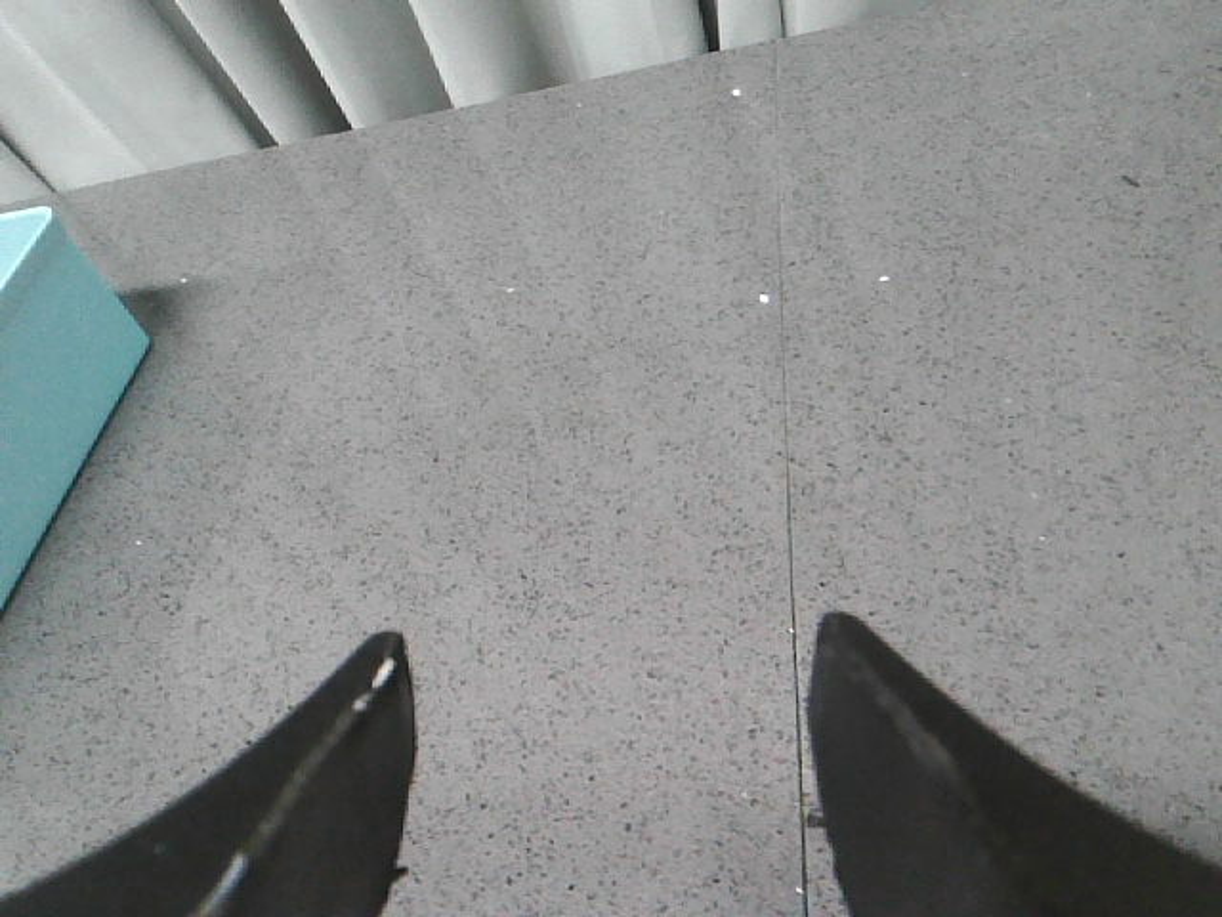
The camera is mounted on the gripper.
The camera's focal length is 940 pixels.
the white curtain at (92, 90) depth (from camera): 691 mm.
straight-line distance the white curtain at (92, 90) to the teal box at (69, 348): 263 mm.
